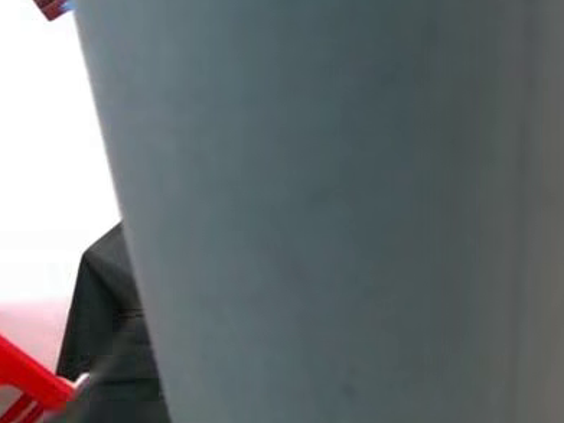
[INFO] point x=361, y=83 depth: 44mm
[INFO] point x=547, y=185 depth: 47mm
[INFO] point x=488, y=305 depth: 49mm
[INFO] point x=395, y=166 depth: 46mm
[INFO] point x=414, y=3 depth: 41mm
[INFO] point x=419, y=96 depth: 44mm
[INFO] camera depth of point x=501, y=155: 46mm
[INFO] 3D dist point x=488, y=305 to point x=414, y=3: 25mm
